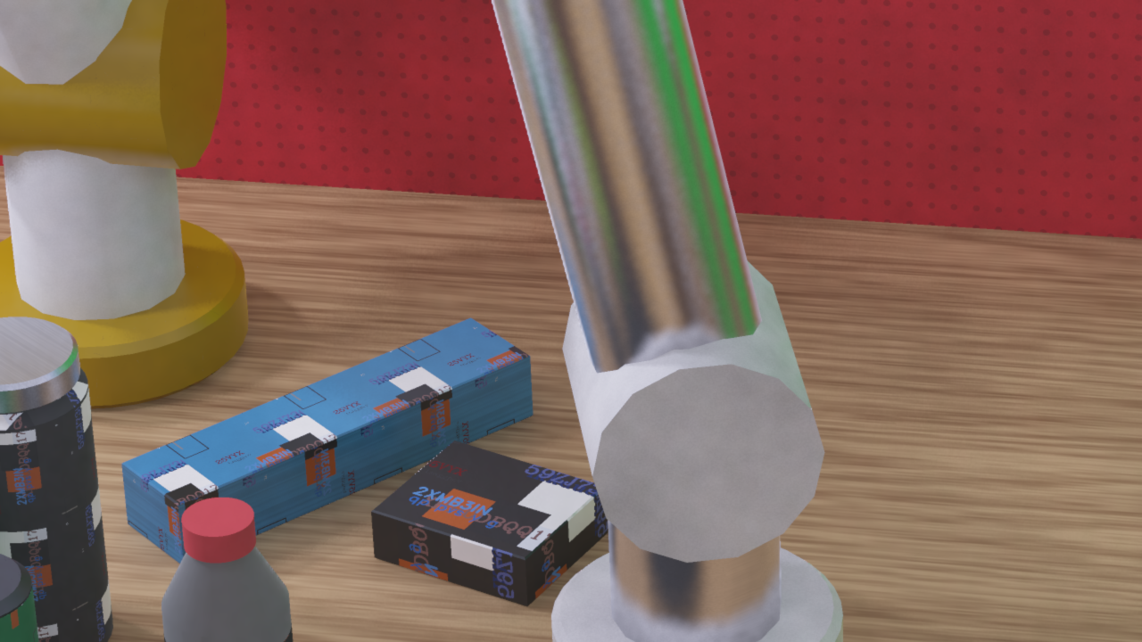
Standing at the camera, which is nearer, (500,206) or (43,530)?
(43,530)

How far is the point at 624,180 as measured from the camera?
1.886m

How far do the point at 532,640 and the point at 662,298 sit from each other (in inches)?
9.21

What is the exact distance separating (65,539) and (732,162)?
504 mm

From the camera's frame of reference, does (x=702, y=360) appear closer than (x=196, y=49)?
Yes

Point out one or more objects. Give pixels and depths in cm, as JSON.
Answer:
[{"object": "bottle", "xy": [224, 580], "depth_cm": 192.6}]

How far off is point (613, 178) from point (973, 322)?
1.527ft

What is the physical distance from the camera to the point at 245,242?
94.77 inches

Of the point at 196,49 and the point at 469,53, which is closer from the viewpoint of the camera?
the point at 196,49

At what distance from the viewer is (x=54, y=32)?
7.084ft

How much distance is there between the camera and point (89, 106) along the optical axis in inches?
86.44

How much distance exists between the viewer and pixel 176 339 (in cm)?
226.2

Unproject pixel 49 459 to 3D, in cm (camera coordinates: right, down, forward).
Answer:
(-22.5, 6.0, 201.5)

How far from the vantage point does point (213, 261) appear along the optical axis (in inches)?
91.33

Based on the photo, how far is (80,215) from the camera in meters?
2.245

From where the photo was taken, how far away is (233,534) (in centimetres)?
191.8

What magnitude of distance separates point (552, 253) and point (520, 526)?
11.71 inches

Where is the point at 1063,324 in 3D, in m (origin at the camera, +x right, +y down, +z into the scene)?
(0.244, 0.002, 2.306)
